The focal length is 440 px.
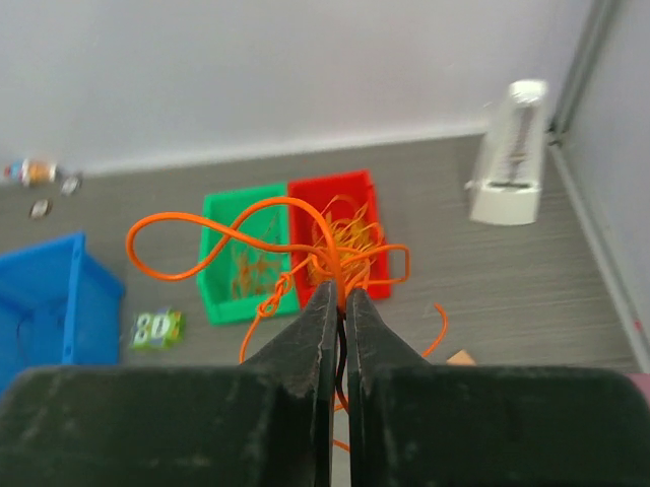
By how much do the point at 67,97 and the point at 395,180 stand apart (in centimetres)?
53.7

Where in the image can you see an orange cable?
(172, 215)

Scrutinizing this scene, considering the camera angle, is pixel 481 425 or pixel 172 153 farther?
pixel 172 153

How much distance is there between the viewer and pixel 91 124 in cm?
75.8

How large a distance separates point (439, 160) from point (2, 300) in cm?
67.2

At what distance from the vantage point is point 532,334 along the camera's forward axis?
539 mm

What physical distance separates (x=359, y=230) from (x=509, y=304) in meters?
0.23

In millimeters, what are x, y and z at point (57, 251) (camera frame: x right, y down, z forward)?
(-355, 10, 602)

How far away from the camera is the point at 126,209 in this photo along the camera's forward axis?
0.77m

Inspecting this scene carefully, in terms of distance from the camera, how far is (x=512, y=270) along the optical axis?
590 mm

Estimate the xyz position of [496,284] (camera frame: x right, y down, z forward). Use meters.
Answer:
(0.233, 0.056, 0.583)

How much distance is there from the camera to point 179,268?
0.68 m

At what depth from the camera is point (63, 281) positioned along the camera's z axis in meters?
0.65

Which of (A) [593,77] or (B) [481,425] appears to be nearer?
(B) [481,425]

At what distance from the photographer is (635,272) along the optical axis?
55.9cm

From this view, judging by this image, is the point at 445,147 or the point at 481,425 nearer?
the point at 481,425

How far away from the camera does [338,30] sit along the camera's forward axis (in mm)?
618

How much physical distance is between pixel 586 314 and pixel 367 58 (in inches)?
18.56
